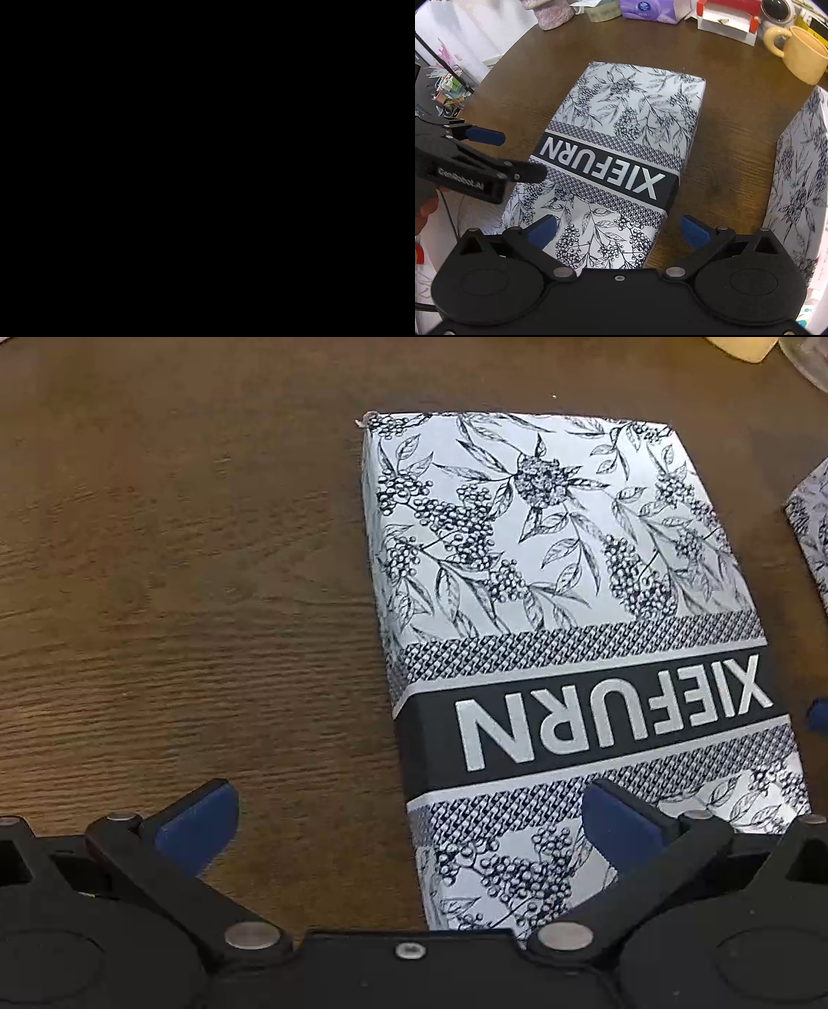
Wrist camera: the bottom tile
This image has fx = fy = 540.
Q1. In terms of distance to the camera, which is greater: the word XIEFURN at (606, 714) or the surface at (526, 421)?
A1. the surface at (526, 421)

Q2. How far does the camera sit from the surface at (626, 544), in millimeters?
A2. 195mm

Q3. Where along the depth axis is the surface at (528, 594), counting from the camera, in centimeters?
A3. 18.2cm

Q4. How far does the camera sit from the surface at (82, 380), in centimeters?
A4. 24.2cm

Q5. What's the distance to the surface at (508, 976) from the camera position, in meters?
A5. 0.054m

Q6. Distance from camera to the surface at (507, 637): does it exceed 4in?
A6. yes

